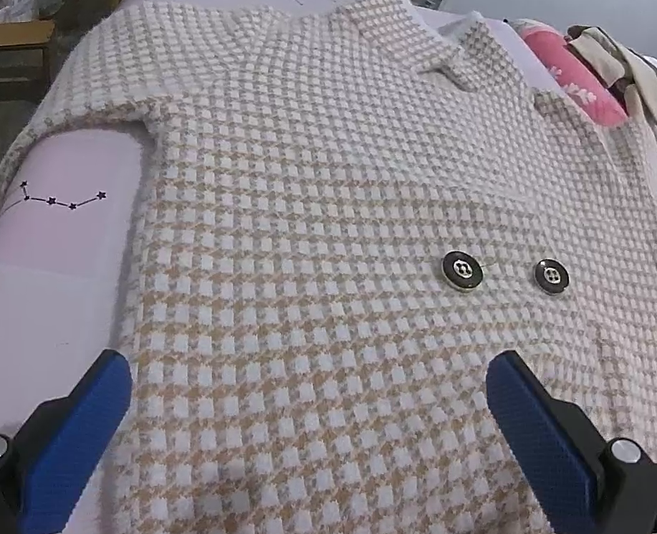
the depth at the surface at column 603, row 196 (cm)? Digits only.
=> 39.4
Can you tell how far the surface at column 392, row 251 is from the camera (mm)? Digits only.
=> 262
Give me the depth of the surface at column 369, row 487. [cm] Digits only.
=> 16.0
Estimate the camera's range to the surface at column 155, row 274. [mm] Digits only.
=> 194
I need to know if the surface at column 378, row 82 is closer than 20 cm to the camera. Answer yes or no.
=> no
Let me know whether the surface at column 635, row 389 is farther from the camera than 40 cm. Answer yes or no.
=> no
